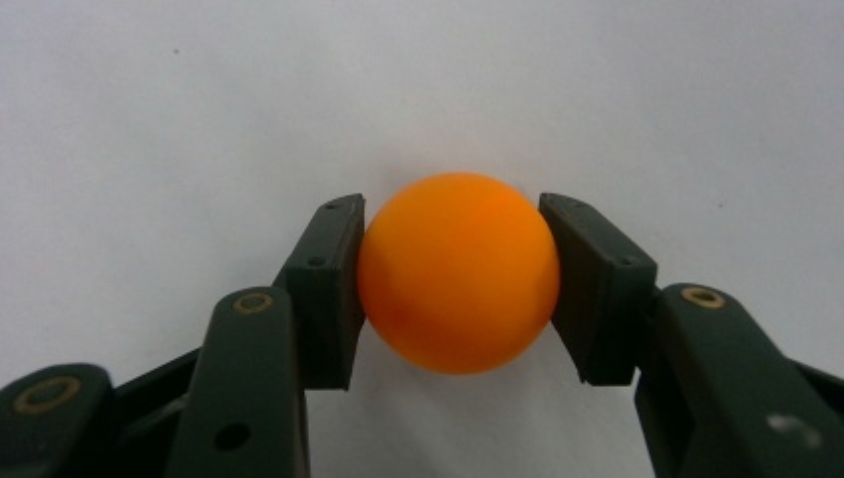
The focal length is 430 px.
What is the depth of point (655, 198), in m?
0.110
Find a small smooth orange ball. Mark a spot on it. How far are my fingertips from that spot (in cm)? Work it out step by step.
Where the fingertips would meet: pixel (455, 264), depth ≈ 11.2 cm
Small smooth orange ball: pixel (458, 263), depth ≈ 8.1 cm
Ahead = object depth - fingertip depth = 8.1 - 11.2 = -3.1 cm
Right of the fingertips ≈ -0.2 cm
Down from the fingertips ≈ -0.2 cm
Total distance = √(ahead² + right² + down²) = √((-3.1)² + (-0.2)² + (-0.2)²) = 3.1 cm
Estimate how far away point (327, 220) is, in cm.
9.0
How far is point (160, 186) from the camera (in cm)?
11.5
